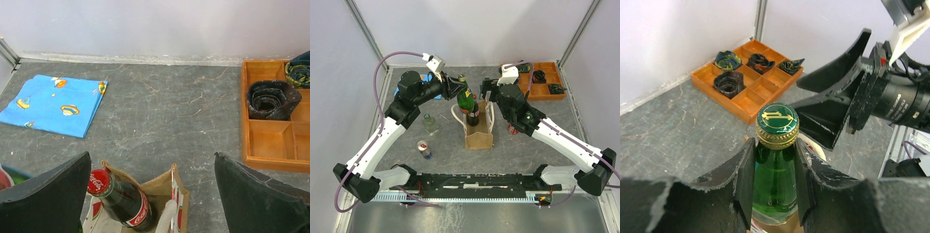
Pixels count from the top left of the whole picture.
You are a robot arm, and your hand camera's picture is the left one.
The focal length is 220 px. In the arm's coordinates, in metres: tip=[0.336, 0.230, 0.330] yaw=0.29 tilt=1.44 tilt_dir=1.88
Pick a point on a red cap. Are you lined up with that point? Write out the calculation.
Red cap: at (99, 181)
Where the gripper would land if lowered vertically: (170, 200)
Gap right in the picture ≈ -0.068 m
Gap up in the picture ≈ 0.012 m
Picture right, in the arm's axes = (cos(yaw), sin(yaw)) = (cos(0.29), sin(0.29)) = (0.958, 0.286)
Picture up, in the arm's axes = (-sin(yaw), cos(yaw)) = (-0.286, 0.958)
Move = gap right * picture right + gap up * picture up = -0.068 * (0.958, 0.286) + 0.012 * (-0.286, 0.958) = (-0.069, -0.008) m
New position = tip + move = (0.336, 0.230) + (-0.069, -0.008) = (0.267, 0.222) m
Length of the move = sqrt((-0.069)^2 + (-0.008)^2) = 0.069 m
Lined up (within 0.02 m)? 0.069 >= 0.02, so no
